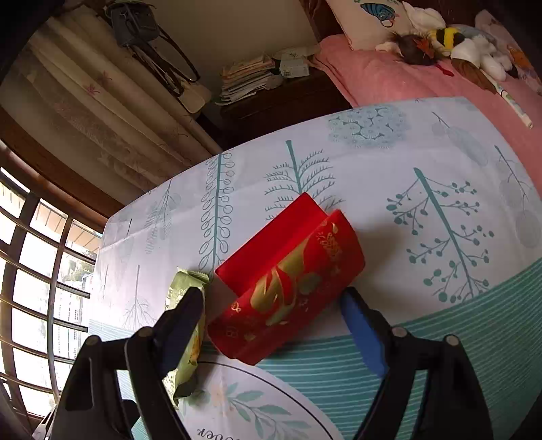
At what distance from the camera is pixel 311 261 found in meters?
0.10

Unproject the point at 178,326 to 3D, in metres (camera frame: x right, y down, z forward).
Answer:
(-0.042, 0.042, 0.080)

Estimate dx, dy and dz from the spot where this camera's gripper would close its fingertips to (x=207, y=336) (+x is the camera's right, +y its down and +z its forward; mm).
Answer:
(-53, 46, 16)

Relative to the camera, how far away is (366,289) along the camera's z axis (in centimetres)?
11.5

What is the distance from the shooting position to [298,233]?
5.28 inches

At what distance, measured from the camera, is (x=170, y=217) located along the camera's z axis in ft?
0.74

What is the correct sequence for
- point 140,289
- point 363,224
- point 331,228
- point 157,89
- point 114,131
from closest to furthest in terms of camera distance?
1. point 331,228
2. point 363,224
3. point 140,289
4. point 114,131
5. point 157,89

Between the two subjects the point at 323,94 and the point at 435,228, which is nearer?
the point at 435,228

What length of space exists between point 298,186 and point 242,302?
0.11 m

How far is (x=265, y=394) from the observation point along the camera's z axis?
0.11 metres

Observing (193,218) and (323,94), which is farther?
(323,94)

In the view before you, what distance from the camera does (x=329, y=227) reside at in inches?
3.84

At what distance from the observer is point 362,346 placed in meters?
0.08

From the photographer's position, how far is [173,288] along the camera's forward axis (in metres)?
0.15

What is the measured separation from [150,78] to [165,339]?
782 millimetres

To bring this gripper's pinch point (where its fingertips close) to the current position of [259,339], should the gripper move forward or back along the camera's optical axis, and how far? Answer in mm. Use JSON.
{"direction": "back", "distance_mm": 32}

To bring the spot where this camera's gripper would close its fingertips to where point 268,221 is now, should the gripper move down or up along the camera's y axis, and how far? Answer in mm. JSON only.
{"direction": "up", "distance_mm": 46}

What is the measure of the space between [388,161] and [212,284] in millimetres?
176

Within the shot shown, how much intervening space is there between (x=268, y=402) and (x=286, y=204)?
0.15 meters

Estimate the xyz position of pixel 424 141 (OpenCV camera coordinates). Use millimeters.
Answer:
(135, -81, 133)

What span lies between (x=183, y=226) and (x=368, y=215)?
0.18 m

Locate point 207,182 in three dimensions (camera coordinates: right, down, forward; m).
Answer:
(-0.072, -0.057, 0.222)

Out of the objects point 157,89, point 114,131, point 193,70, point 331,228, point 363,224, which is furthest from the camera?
point 193,70

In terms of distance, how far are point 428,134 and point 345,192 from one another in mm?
108

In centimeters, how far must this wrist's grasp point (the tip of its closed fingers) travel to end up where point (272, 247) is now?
2.7

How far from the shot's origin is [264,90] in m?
0.63

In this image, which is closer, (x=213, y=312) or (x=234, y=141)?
(x=213, y=312)
